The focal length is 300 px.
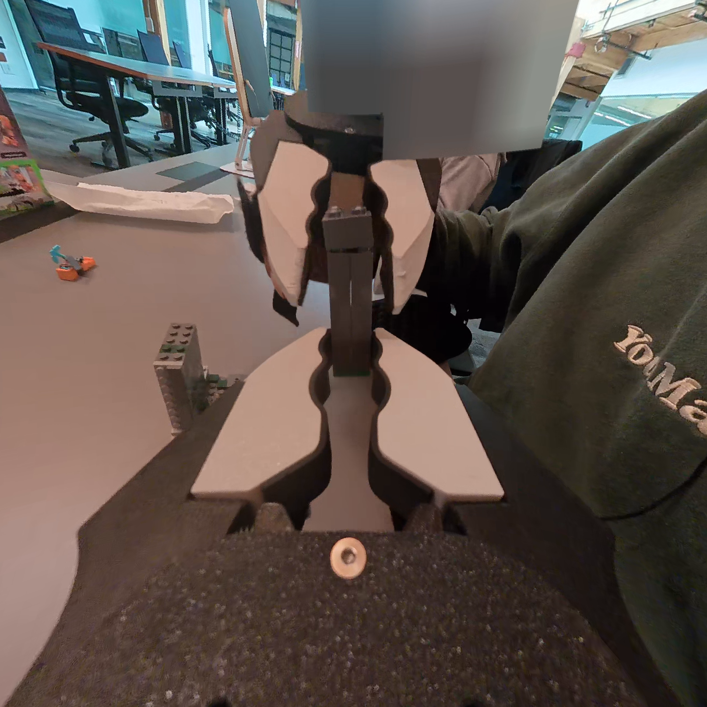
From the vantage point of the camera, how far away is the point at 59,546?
166 millimetres

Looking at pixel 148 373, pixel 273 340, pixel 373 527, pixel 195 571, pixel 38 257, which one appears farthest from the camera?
pixel 38 257

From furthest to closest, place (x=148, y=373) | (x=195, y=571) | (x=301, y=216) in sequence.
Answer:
(x=148, y=373)
(x=301, y=216)
(x=195, y=571)

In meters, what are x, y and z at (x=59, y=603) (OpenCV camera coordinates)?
(-0.148, 0.126, 0.149)

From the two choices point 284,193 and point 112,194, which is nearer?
point 284,193

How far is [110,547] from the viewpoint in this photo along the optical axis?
0.174 ft

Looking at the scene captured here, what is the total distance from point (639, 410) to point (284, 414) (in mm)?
181

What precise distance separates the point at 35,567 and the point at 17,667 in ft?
0.134

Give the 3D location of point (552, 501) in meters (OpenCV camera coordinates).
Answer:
(0.042, 0.031, 0.062)

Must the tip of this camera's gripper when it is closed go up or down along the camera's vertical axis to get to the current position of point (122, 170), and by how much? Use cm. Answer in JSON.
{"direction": "up", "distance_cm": 46.3}

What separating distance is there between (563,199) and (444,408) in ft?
1.010

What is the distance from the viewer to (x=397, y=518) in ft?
0.705

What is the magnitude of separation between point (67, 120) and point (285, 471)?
5.621 meters

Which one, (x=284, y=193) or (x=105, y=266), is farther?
(x=105, y=266)

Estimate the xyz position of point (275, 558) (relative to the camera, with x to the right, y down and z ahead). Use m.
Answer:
(-0.013, 0.034, 0.049)

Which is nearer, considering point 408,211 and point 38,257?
point 408,211

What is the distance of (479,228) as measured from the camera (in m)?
0.338

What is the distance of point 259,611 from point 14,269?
19.04 inches

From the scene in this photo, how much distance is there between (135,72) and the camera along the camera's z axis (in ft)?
7.246

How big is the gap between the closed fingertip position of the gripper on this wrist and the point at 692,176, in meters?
0.244

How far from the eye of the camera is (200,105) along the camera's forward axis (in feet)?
11.879

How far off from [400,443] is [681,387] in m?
0.157

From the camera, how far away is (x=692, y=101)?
211 mm

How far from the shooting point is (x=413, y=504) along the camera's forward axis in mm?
68

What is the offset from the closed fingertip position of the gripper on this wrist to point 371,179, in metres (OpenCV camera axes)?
(0.010, -0.076, 0.001)

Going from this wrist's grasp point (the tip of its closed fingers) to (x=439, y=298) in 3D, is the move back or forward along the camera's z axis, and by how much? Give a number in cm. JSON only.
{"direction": "forward", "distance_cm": 22.3}

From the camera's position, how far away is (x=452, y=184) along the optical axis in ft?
2.886
